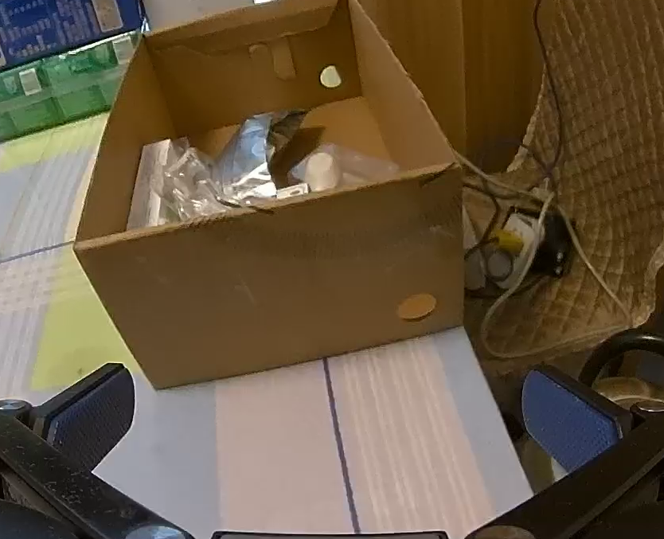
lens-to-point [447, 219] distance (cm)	32.0
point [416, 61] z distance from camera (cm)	95.5
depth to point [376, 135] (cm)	56.4
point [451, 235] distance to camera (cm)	32.8
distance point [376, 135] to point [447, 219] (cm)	26.5
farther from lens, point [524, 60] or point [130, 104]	point [524, 60]
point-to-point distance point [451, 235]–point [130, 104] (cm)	29.0
